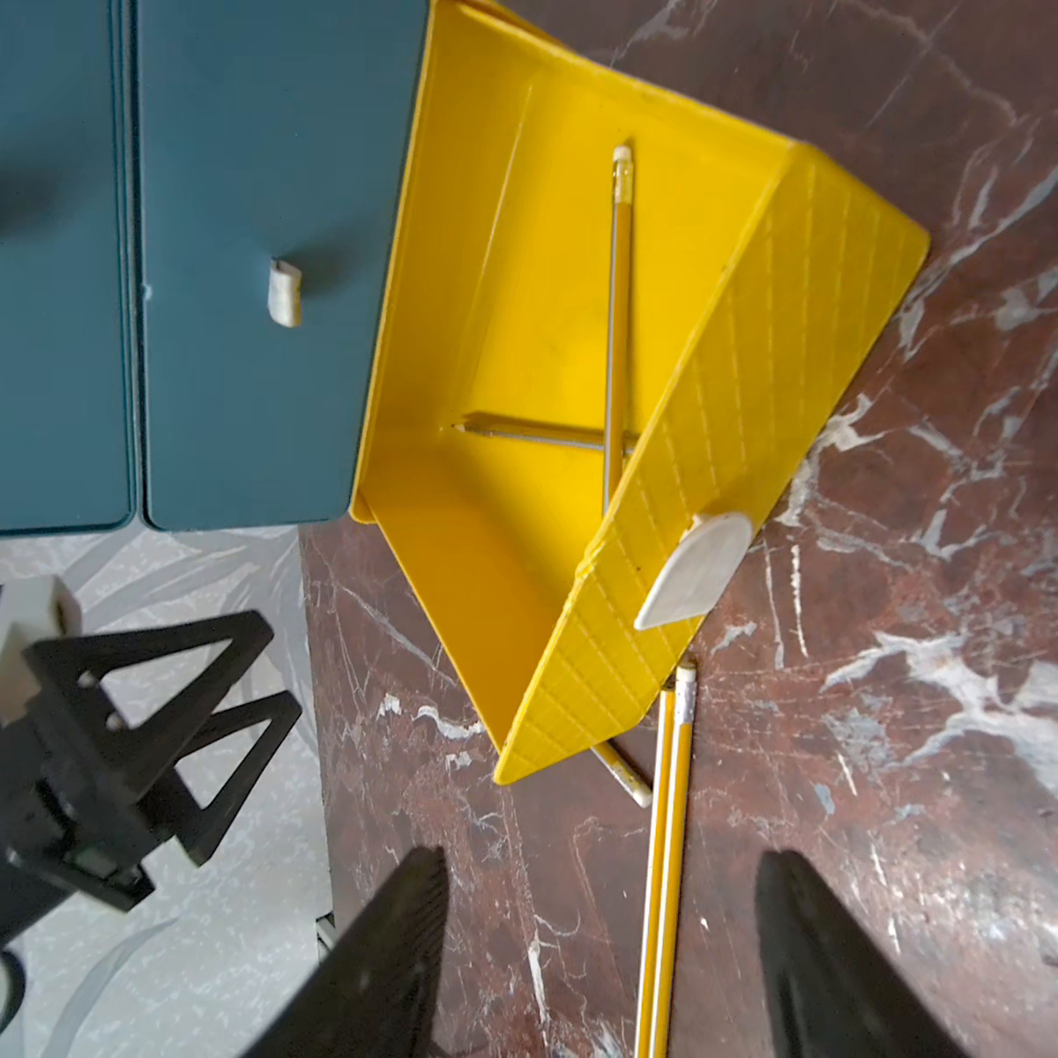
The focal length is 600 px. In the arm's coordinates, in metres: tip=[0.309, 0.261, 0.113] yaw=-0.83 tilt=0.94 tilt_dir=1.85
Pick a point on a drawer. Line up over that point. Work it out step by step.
Drawer: at (275, 104)
Spot straight below the gripper: (906, 709)
Gap right in the image: about -0.131 m
Gap up in the image: about 0.156 m
Image right, in the arm's axes = (cos(yaw), sin(yaw)) = (cos(-0.83), sin(-0.83)) = (0.675, -0.738)
Image up, in the arm's axes = (-sin(yaw), cos(yaw)) = (0.738, 0.675)
Move = gap right * image right + gap up * image up = -0.131 * (0.675, -0.738) + 0.156 * (0.738, 0.675) = (0.027, 0.202) m
Target = tip + move = (0.309, 0.261) + (0.027, 0.202) = (0.336, 0.463) m
Distance to move = sqrt(0.027^2 + 0.202^2) = 0.204 m
Lined up already (within 0.02 m)? 0.204 >= 0.02, so no
